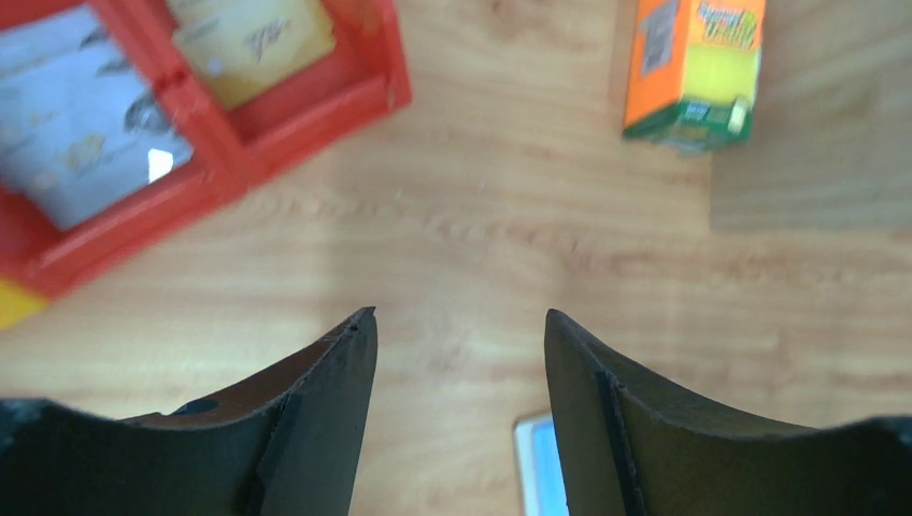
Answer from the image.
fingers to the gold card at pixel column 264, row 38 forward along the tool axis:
22 cm
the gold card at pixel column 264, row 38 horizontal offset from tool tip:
13 cm left
